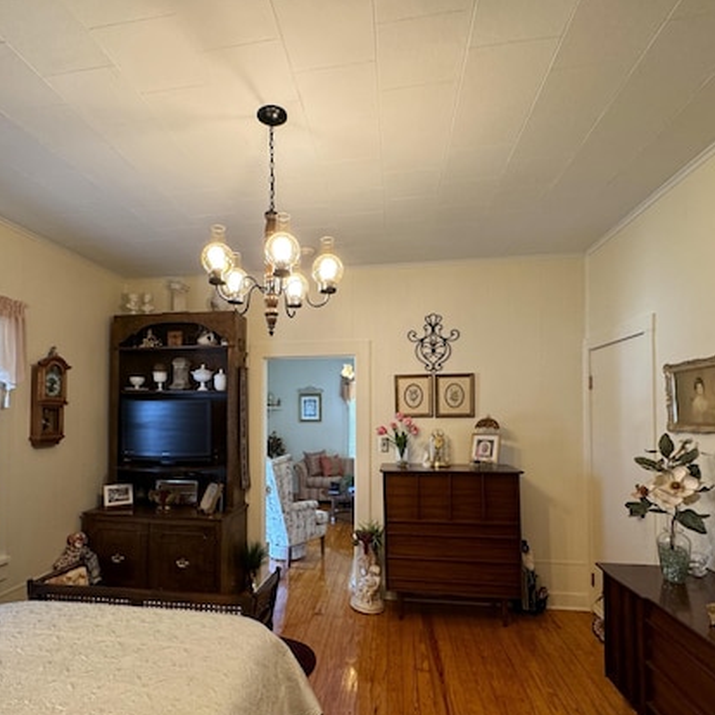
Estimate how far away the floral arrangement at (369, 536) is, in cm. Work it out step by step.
Endpoints: (376, 522), (376, 555)
True span: about 26.4 cm
Apparent span = 555 - 522 = 33 px
Focal length: about 460 px
Distance = focal length * true span / apparent span = 460 * 26.4 / 33 = 368.0 cm
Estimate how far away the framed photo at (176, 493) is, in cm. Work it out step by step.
Endpoints: (154, 492), (198, 492)
True span: about 36.7 cm
Apparent span = 198 - 154 = 44 px
Distance = focal length * true span / apparent span = 460 * 36.7 / 44 = 383.7 cm
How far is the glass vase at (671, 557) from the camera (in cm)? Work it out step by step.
Endpoints: (673, 529), (673, 584)
True span: about 23.3 cm
Apparent span = 584 - 529 = 55 px
Distance = focal length * true span / apparent span = 460 * 23.3 / 55 = 194.9 cm
